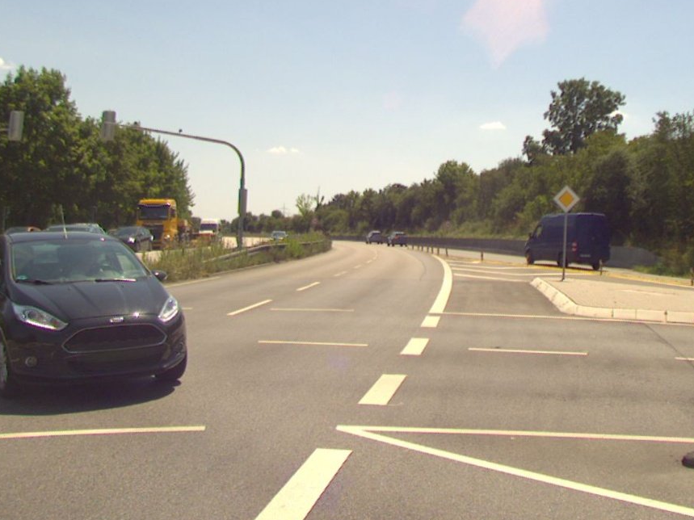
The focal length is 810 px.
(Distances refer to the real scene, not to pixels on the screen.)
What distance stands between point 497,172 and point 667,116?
29795mm

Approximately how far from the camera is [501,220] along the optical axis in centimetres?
6730

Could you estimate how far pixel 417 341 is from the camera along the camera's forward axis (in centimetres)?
1155

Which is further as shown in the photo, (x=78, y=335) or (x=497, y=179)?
(x=497, y=179)

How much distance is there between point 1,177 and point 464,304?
5121cm

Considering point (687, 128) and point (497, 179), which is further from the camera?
point (497, 179)

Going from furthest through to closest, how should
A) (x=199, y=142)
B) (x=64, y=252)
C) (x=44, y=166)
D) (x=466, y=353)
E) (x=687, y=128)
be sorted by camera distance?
(x=44, y=166)
(x=687, y=128)
(x=199, y=142)
(x=466, y=353)
(x=64, y=252)

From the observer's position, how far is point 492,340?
38.6ft

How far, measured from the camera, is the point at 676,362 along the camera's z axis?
9.94m

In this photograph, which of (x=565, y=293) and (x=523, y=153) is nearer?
(x=565, y=293)

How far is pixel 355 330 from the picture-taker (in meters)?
12.8

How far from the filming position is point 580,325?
13.6 m

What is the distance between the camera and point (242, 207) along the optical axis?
3618cm

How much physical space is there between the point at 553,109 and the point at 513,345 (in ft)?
200

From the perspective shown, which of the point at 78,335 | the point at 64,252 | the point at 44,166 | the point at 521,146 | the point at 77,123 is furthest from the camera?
the point at 521,146

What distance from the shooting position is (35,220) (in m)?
59.6

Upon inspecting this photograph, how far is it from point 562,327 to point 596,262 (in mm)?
24103

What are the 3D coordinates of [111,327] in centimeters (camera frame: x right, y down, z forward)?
(-232, 64, 801)

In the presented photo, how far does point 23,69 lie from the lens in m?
58.2

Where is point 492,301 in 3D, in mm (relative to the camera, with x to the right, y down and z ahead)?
(3315, 903, 18319)

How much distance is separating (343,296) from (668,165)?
30.6m

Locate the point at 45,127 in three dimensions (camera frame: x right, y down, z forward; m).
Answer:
(-20.91, -9.03, 55.90)

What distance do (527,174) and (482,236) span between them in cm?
772
